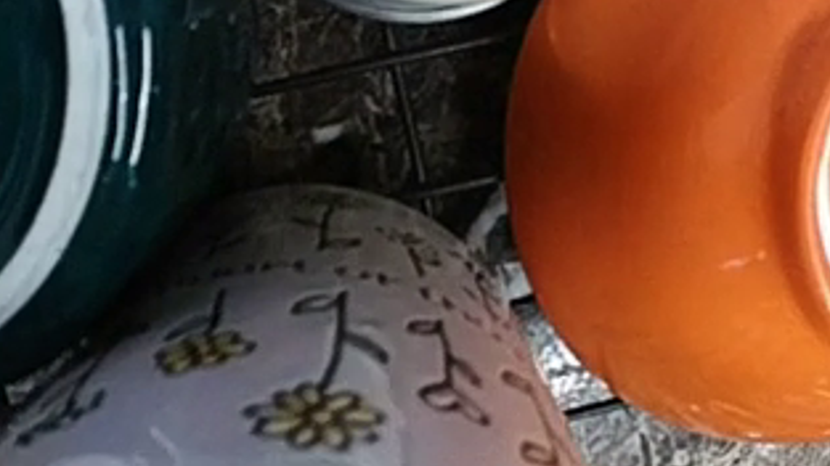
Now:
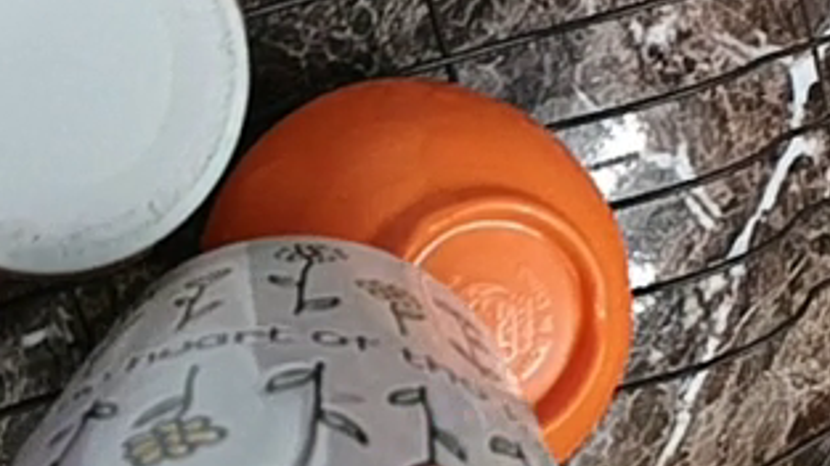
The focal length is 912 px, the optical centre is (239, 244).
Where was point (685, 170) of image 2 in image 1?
out of view
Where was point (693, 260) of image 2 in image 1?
out of view
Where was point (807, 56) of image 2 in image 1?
out of view
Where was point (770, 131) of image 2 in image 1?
out of view
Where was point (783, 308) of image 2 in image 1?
out of view
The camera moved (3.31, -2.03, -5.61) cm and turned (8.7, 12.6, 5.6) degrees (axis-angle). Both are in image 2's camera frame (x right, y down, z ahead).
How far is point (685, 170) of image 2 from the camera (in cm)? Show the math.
Same point in image 1: out of view, so can't triangulate
Depth by eye ≈ 27.5 cm
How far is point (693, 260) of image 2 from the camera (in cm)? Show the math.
Same point in image 1: out of view, so can't triangulate
Depth by eye ≈ 27.8 cm
